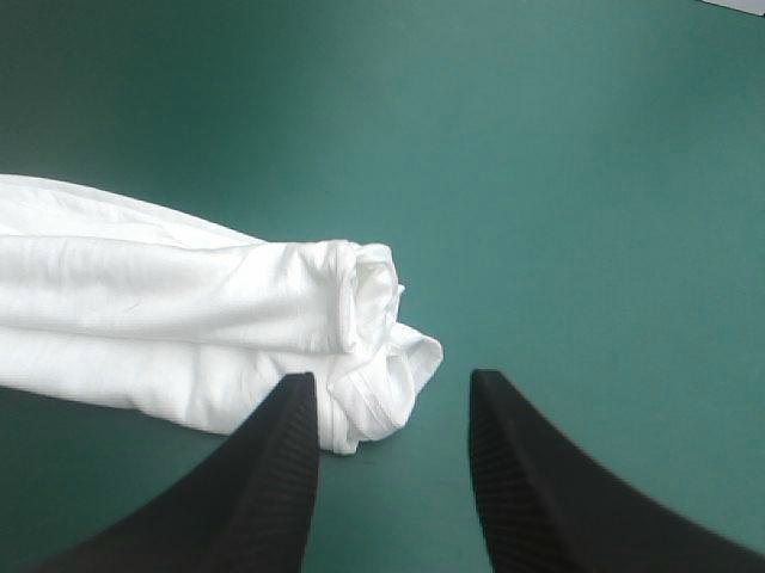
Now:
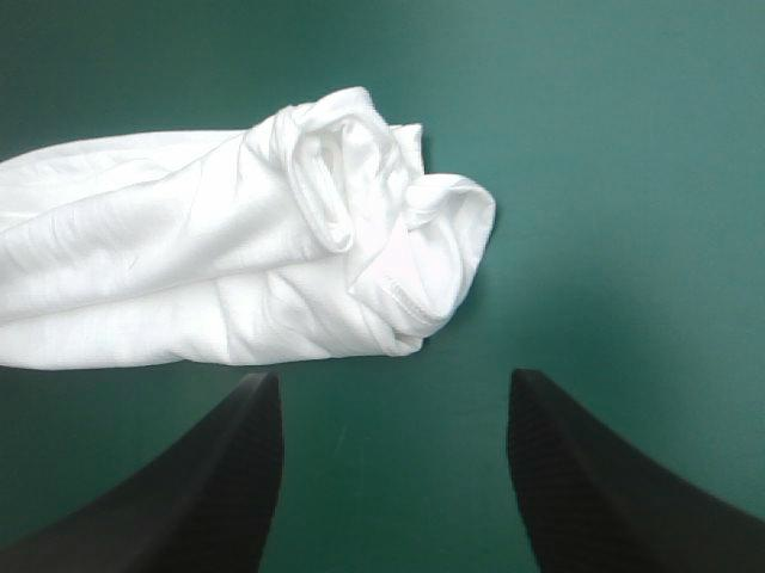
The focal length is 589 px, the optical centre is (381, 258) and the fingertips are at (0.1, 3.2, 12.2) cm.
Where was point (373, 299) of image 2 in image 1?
[347, 398]
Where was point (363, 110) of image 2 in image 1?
[391, 262]
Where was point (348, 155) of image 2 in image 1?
[368, 288]
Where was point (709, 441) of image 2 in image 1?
out of view
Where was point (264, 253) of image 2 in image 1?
[270, 336]
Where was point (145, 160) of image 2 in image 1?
[158, 227]
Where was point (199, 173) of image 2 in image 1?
[239, 258]
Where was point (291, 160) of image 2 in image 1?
[347, 277]
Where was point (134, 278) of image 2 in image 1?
[127, 321]
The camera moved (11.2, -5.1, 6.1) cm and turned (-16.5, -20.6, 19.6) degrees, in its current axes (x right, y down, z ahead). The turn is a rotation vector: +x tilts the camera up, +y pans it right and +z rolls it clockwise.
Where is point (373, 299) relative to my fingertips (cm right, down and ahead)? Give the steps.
In image 1: (347, 398)
Lens distortion: small
With the camera's turn undone = (347, 398) rotated by (16.5, 20.6, -19.6) degrees = (582, 196)
Shift in x = 582 - 373 = 209 px
Pixels from centre = 582 - 381 = 201 px
Depth = (focal length * move right - pixels from centre * move ahead) / shift = (589 * 11.2 - 201 * 6.1) / 209 = (6596.8 - 1226.1) / 209 = 5370.7 / 209 = 25.7 cm
Right of the camera = (x - centre x) * depth / focal length = (373 - 381) * 25.7 / 589 = -0.3 cm
Down from the camera = (y - centre y) * depth / focal length = (299 - 258) * 25.7 / 589 = 1.8 cm
From the fingertips = (right, down, depth) - fingertips = (-0.3, 1.8, 25.7) - (0.1, 3.2, 12.2) = (-0.4, -1.4, 13.5) cm
If I closed now, would that point be between the fingertips? no
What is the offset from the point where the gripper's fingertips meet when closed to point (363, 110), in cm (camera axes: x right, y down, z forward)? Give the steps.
In image 1: (391, 262)
Lens distortion: small
With the camera's turn undone = (391, 262) rotated by (16.5, 20.6, -19.6) degrees = (586, 39)
Shift in x = 586 - 363 = 223 px
Pixels from centre = 586 - 381 = 205 px
Depth = (focal length * move right - pixels from centre * move ahead) / shift = (589 * 11.2 - 205 * 6.1) / 223 = (6596.8 - 1250.5) / 223 = 5346.3 / 223 = 24.0 cm
Right of the camera = (x - centre x) * depth / focal length = (363 - 381) * 24.0 / 589 = -0.7 cm
Down from the camera = (y - centre y) * depth / focal length = (110 - 258) * 24.0 / 589 = -6.0 cm
From the fingertips = (right, down, depth) - fingertips = (-0.7, -6.0, 24.0) - (0.1, 3.2, 12.2) = (-0.8, -9.2, 11.8) cm
If I closed now, would that point be between the fingertips? no
